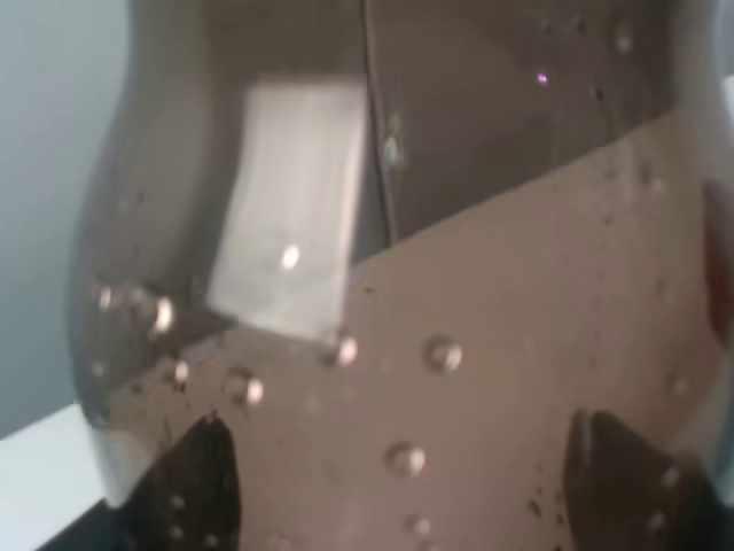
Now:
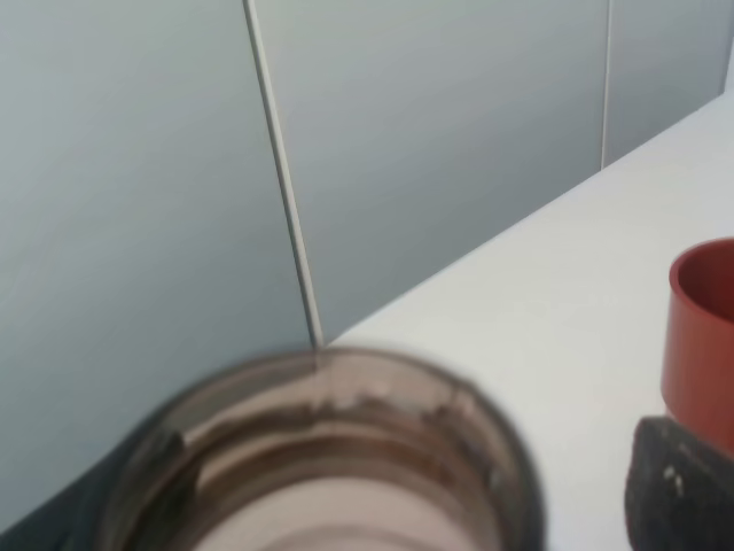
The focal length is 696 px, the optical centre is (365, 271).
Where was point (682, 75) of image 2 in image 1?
out of view
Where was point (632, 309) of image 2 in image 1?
out of view
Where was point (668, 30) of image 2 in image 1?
out of view
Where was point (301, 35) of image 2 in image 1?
out of view
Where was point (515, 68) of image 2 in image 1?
out of view
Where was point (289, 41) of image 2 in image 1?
out of view
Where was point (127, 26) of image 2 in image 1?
out of view
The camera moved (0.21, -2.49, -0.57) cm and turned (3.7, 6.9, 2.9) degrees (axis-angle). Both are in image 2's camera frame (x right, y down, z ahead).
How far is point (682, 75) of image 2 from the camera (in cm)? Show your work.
Same point in image 1: out of view, so can't triangulate
Depth ≈ 81.6 cm
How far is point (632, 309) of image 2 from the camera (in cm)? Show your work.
Same point in image 1: out of view, so can't triangulate
Depth ≈ 42.6 cm
